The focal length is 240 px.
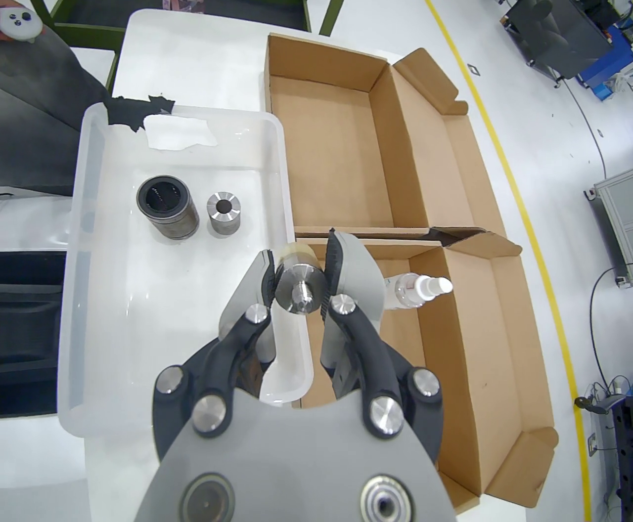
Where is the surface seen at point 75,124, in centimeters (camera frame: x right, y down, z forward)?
(-52.1, -28.5, 49.0)

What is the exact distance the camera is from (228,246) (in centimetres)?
31.7

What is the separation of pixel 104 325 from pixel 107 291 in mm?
38

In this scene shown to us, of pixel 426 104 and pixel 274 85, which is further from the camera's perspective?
pixel 426 104

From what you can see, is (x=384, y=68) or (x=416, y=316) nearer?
(x=416, y=316)

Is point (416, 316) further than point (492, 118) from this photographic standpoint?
No

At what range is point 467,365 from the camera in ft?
0.953

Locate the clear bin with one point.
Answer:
(81,257)

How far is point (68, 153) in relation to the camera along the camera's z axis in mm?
473

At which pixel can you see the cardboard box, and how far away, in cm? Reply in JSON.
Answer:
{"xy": [470, 346], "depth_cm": 30.5}

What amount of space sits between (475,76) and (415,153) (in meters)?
2.295

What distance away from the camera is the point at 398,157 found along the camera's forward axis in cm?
38.1

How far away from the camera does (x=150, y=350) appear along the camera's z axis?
26.4cm

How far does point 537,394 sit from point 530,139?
94.30 inches

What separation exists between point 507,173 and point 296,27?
5.500 feet

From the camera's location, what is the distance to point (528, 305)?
41.7cm

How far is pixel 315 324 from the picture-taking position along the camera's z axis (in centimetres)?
31.9

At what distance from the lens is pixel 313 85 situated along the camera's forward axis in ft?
1.382

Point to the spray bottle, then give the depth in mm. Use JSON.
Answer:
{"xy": [415, 290], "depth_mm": 241}

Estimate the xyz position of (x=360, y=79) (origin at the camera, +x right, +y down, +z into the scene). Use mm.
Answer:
(96, -319, 425)
